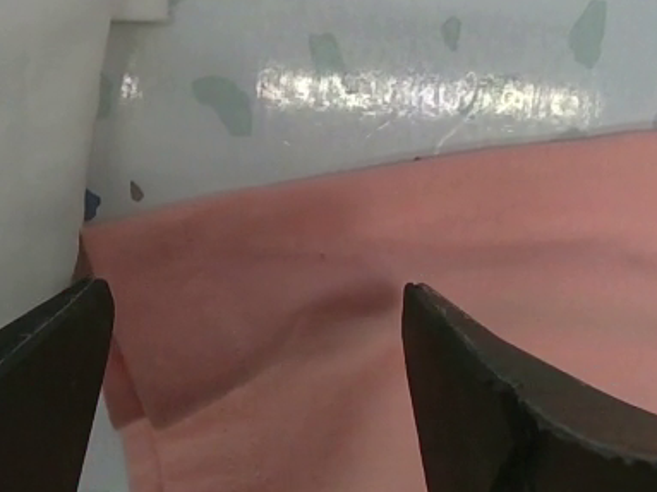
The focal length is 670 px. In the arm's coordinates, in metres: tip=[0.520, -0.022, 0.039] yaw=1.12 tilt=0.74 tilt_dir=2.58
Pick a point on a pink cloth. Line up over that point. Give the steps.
Pink cloth: at (652, 264)
Where the gripper would land: (249, 271)
Error right in the picture ≈ 0.113 m
Error up in the picture ≈ -0.001 m
Picture right, in the arm's axes = (cos(yaw), sin(yaw)) = (cos(1.12), sin(1.12)) = (0.436, 0.900)
Picture up, in the arm's axes = (-sin(yaw), cos(yaw)) = (-0.900, 0.436)
Move = error right × picture right + error up × picture up = 0.113 × (0.436, 0.900) + (-0.001) × (-0.900, 0.436) = (0.050, 0.101) m
Target = tip + move = (0.520, -0.022) + (0.050, 0.101) = (0.570, 0.079) m
Length of the move = √(0.050² + 0.101²) = 0.113 m
Lined up before moving (within 0.02 m)? 0.113 ≥ 0.02, so no
